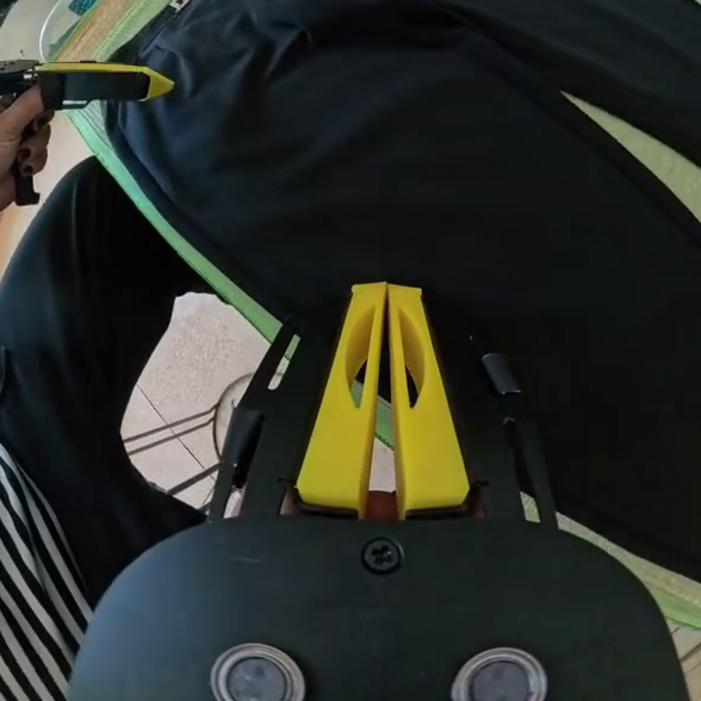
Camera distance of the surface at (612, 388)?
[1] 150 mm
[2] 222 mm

[1]

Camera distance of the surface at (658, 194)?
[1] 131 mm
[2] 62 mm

[1]

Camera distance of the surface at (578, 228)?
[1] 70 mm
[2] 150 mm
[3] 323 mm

[2]

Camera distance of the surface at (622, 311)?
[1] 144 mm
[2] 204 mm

[1]

